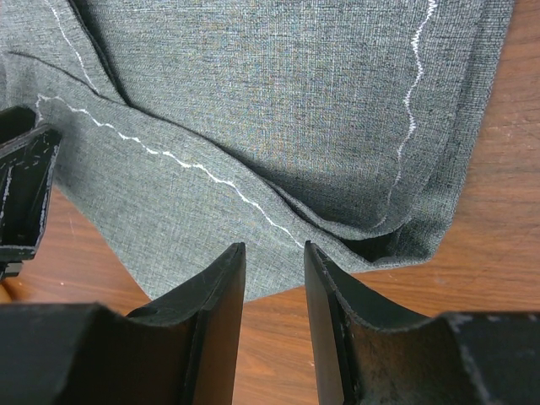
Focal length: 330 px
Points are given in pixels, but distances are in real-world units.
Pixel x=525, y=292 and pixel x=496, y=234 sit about 4.0 cm from each other.
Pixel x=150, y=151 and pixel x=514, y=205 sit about 20.5 cm from each other.
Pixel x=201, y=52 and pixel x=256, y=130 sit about 4.7 cm from each other.
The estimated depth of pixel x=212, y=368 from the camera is 7.4 cm.
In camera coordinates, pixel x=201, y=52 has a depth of 16.6 cm.
